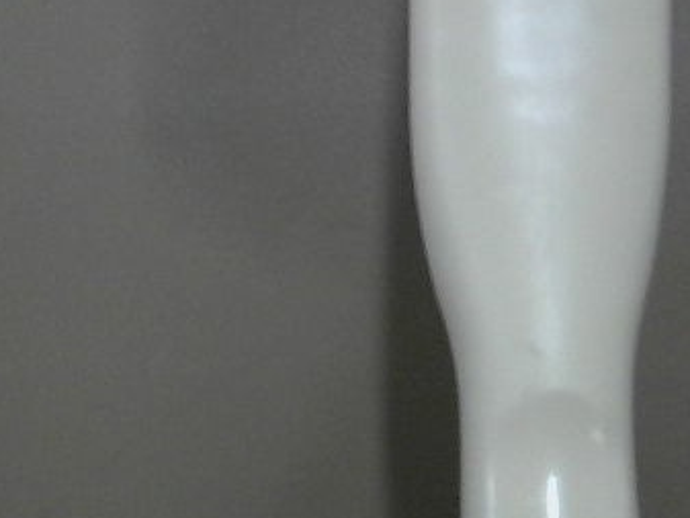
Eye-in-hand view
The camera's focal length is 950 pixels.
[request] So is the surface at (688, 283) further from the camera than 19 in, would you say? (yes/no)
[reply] No.
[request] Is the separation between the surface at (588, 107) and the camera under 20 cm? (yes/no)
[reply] Yes.
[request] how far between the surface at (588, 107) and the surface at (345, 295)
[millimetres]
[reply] The surface at (588, 107) and the surface at (345, 295) are 182 mm apart.
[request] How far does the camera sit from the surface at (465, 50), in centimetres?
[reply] The z-distance from the camera to the surface at (465, 50) is 12.0 cm.
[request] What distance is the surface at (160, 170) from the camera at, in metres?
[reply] The range from the camera to the surface at (160, 170) is 0.302 m.
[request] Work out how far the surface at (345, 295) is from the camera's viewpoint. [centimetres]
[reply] Measured from the camera, the surface at (345, 295) is 29.4 cm away.
